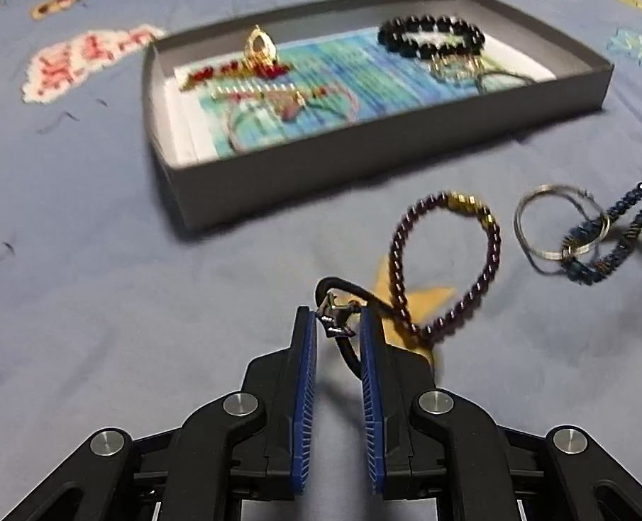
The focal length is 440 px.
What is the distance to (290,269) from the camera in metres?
0.18

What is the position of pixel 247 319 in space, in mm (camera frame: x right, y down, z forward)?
(-28, 23, 166)

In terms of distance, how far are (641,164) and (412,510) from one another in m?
0.24

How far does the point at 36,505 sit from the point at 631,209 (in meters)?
0.26

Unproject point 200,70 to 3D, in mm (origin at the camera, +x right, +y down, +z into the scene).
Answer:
(-94, -143, 302)

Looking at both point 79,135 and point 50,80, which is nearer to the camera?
point 79,135

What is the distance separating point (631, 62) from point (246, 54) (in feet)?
1.20

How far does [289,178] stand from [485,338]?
11.0 centimetres

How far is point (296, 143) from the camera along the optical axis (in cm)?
18.4

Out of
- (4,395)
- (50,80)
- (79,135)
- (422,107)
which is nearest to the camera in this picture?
(4,395)

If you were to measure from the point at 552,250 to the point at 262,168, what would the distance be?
0.448ft

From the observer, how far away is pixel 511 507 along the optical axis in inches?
1.96

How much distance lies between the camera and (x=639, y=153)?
0.721 ft

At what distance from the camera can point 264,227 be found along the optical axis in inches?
7.73

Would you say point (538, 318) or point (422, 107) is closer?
point (538, 318)

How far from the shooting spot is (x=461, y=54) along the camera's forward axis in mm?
303

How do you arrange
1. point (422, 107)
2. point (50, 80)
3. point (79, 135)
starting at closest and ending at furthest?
point (422, 107) < point (79, 135) < point (50, 80)

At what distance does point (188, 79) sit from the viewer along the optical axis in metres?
0.30

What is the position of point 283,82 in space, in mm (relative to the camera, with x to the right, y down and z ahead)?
(-27, -124, 287)

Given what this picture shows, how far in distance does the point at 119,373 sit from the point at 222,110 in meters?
0.18

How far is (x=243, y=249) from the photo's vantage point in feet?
0.62

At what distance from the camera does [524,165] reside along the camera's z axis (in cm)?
21.5

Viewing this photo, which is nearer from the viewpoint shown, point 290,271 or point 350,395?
point 350,395
